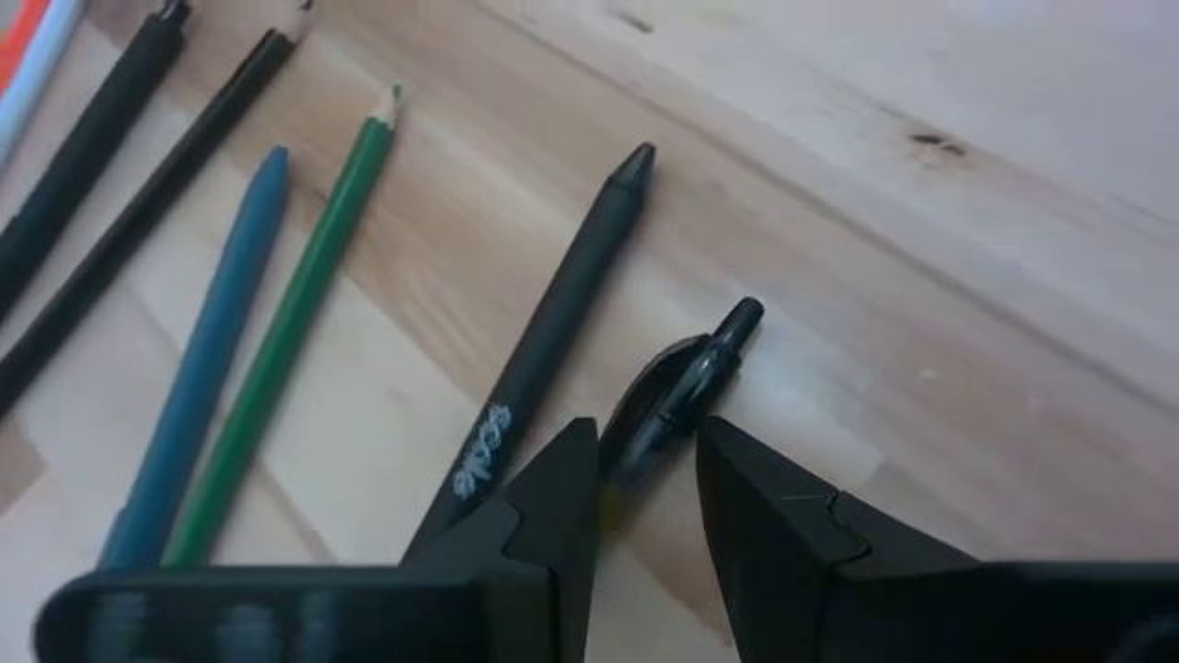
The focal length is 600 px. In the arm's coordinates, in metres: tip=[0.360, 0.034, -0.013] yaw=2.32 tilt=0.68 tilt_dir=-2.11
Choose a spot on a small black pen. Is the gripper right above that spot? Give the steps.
Small black pen: pixel (680, 398)
Going straight down, the gripper lands at: (650, 435)
Error right in the image ~ 0.006 m
Error up in the image ~ 0.007 m
Image right, in the arm's axes = (cos(yaw), sin(yaw)) = (cos(2.32), sin(2.32)) = (-0.681, 0.732)
Image up, in the arm's axes = (-sin(yaw), cos(yaw)) = (-0.732, -0.681)
Move = error right * image right + error up * image up = 0.006 * (-0.681, 0.732) + 0.007 * (-0.732, -0.681) = (-0.009, 0.000) m
Target = tip + move = (0.360, 0.034) + (-0.009, 0.000) = (0.351, 0.034) m
Length of the move = sqrt((-0.009)**2 + 0.000**2) = 0.009 m
Lined up (within 0.02 m)? 0.009 < 0.02, so yes
